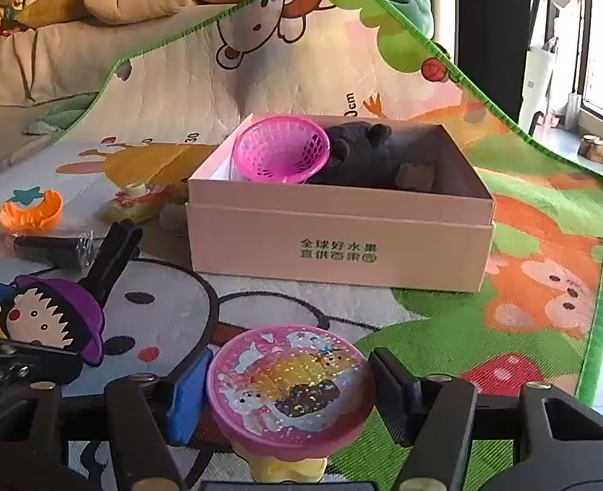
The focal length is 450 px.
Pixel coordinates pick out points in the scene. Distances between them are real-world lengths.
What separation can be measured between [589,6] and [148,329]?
13.101 feet

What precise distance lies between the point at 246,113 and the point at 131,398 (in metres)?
0.775

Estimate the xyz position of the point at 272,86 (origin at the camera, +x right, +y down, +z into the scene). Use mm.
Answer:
(-49, -280, 766)

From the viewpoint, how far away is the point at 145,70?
90.5cm

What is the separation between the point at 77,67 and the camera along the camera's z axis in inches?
53.10

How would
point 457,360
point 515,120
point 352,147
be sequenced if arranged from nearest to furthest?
point 457,360 < point 352,147 < point 515,120

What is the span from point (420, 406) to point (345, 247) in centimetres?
19.7

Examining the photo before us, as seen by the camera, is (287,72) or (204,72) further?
(204,72)

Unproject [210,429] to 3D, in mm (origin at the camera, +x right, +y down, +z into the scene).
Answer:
(-42, 85, 196)

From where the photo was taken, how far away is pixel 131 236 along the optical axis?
271 millimetres

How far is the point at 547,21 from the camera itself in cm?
288.1

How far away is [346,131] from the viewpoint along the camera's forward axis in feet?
1.280

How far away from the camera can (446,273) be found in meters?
0.288

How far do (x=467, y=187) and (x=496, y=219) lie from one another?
9.5cm

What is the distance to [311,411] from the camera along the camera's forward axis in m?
0.109

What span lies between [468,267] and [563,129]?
11.596 feet

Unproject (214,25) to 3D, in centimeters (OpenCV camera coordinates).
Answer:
(-17.0, -43.7, 81.7)

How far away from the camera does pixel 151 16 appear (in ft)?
4.029

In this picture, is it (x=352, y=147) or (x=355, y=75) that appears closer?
(x=352, y=147)

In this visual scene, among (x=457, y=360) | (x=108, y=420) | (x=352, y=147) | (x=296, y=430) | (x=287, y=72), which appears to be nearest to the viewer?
(x=108, y=420)

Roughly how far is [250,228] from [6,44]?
172.9 centimetres

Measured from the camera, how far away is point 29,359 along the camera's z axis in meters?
0.171

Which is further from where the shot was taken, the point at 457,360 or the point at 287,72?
the point at 287,72
